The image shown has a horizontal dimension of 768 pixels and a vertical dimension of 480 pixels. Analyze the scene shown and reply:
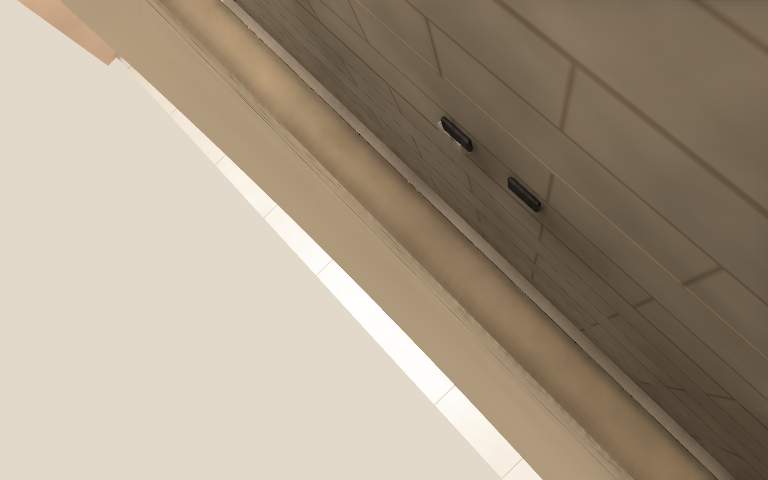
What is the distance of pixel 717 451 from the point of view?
921 millimetres

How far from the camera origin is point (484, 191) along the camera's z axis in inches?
29.61

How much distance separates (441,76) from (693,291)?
0.809ft

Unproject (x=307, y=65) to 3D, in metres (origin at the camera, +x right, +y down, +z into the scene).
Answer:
(-0.154, -0.351, 1.226)

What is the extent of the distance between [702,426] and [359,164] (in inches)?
30.36

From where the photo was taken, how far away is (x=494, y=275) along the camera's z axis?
1168mm

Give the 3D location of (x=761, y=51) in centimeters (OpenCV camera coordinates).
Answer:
(11.4, -5.7, 18.4)

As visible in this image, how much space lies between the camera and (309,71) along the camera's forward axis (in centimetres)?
128.8

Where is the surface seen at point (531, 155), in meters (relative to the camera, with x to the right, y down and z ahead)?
(0.113, -0.065, 0.466)

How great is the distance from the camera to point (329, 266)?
2147mm

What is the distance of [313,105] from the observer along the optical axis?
1.317 m

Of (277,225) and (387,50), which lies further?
(277,225)

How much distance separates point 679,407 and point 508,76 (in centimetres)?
70.1

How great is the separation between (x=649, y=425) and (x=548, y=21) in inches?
38.37

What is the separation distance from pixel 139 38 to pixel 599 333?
97.5cm

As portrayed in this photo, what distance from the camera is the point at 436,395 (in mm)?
1987

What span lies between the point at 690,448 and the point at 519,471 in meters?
0.945

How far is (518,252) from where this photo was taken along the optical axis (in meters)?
0.936

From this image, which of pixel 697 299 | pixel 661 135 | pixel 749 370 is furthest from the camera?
pixel 749 370

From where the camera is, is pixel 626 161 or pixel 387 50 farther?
pixel 387 50

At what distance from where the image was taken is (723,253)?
0.325 m

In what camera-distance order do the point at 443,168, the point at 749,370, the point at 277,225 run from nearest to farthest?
the point at 749,370 < the point at 443,168 < the point at 277,225

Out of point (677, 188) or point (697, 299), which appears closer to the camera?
point (677, 188)
